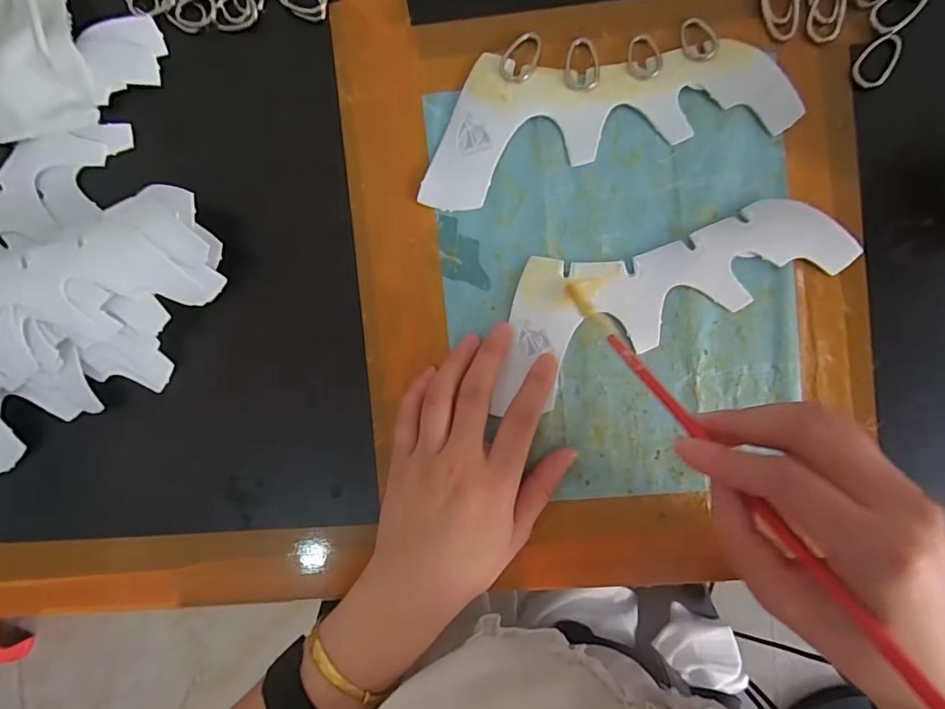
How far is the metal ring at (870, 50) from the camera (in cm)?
29.2
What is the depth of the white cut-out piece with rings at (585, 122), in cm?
29.2
